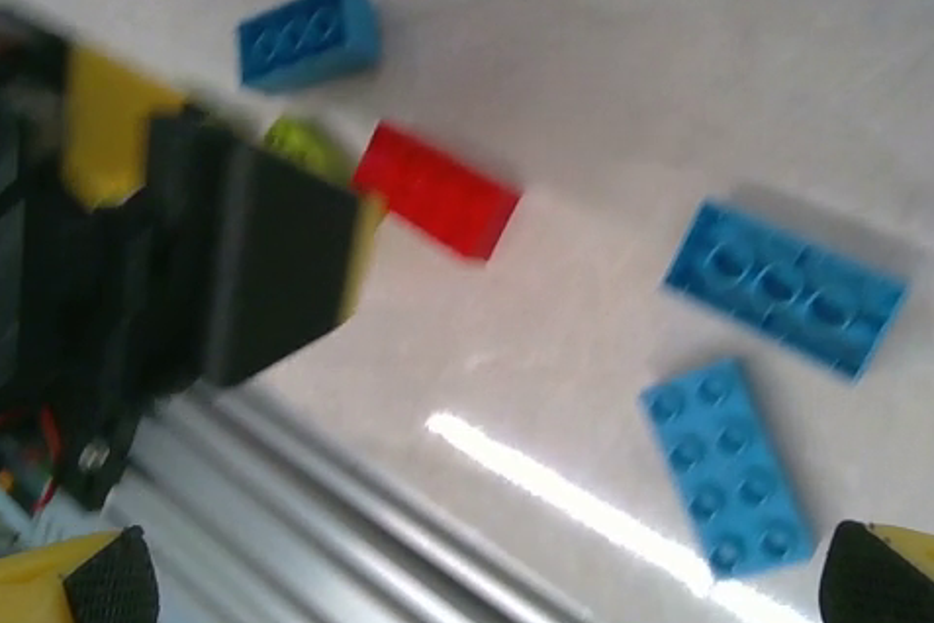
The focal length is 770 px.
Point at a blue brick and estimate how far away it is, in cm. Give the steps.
Location: (807, 296)
Opposite edges: (687, 234), (883, 332)
Apparent size = sqrt((883 - 687)^2 + (332 - 234)^2) = 219 px
Actual size: about 6.2 cm
Depth = focal length * actual size / apparent size = 770 * 6.2 / 219 = 21.8 cm
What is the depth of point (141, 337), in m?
0.161
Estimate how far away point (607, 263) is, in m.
0.278
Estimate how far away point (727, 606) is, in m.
0.252
